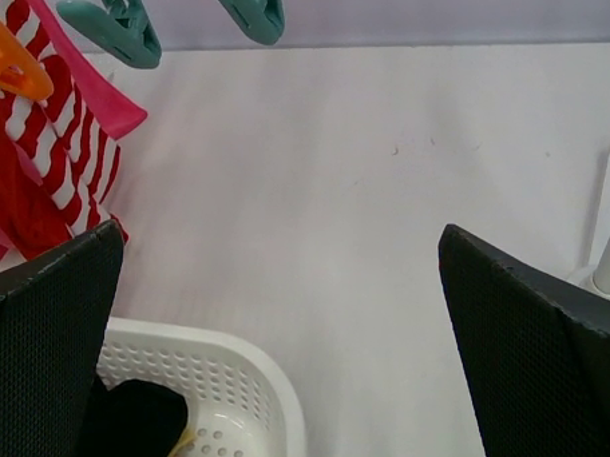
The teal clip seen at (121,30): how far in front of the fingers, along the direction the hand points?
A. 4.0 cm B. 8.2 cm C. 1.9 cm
B.
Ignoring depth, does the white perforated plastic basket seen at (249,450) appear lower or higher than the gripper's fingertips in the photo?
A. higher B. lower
B.
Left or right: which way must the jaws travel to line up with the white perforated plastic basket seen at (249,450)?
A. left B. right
A.
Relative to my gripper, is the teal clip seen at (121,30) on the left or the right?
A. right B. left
B.
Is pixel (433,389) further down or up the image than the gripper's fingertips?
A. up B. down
B.
